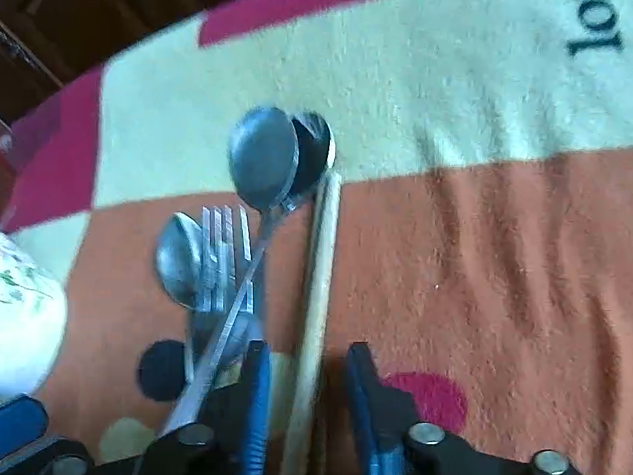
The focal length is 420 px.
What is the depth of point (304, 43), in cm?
17.6
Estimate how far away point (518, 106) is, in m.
0.13
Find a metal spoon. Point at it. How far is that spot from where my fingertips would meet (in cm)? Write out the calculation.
Where the fingertips would meet: at (301, 365), depth ≈ 12.9 cm
Metal spoon: at (176, 263), depth ≈ 18.2 cm
Forward = object depth - fingertip depth = 18.2 - 12.9 = 5.3 cm
Right of the fingertips ≈ -5.6 cm
Down from the fingertips ≈ -3.1 cm
Distance = sqrt(forward^2 + right^2 + down^2) = sqrt(5.3^2 + (-5.6)^2 + (-3.1)^2) = 8.3 cm
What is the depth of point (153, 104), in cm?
22.7
